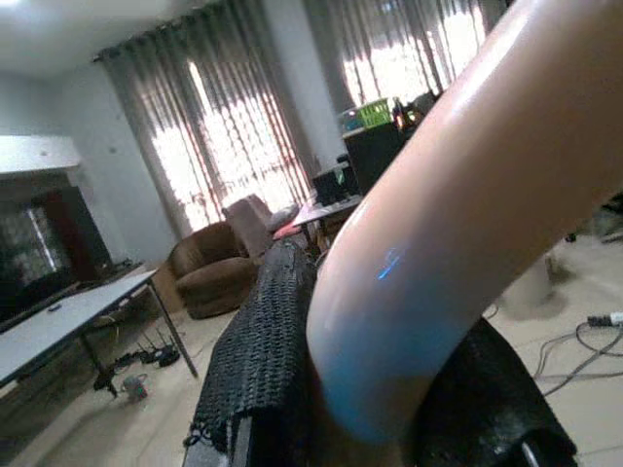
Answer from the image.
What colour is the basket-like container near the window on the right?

It is bright green.

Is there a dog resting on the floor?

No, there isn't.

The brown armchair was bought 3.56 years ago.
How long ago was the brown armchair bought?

3.56 years ago

From this vantage point, how far off is point (475, 164)? Tell me briefly.

2.4 inches, roughly.

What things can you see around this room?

There are curtained windows, a brown armchair, tables, a dark screen, cables on the floor and a big shiny curved object up close.

